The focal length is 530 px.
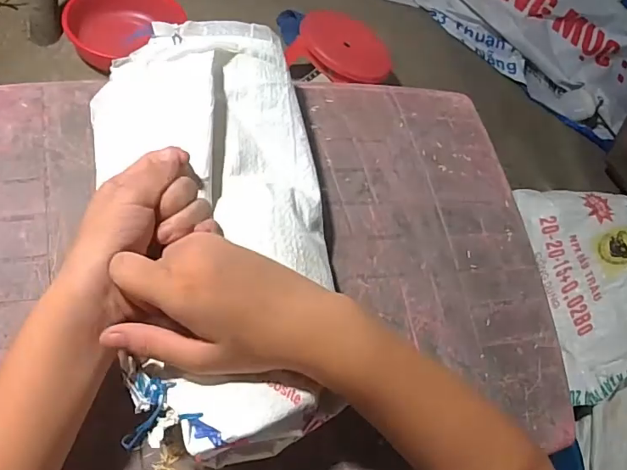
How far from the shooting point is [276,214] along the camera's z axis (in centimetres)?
38.0

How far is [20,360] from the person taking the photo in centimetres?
25.0

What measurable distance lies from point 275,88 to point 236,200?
12.1 cm

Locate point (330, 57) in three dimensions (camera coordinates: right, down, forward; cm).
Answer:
(5.5, -37.1, 106.6)

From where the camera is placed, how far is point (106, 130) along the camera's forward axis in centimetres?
37.4

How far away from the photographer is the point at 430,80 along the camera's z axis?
1.510 m

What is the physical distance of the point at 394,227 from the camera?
498 mm

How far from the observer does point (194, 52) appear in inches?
15.75

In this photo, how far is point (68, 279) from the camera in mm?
275

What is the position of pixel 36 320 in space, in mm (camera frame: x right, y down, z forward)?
(-155, 46, 261)

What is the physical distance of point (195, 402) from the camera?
284 mm

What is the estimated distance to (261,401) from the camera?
0.960 feet

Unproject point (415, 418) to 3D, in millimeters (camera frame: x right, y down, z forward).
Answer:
(70, 110, 315)

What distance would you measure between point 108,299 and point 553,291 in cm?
103.8
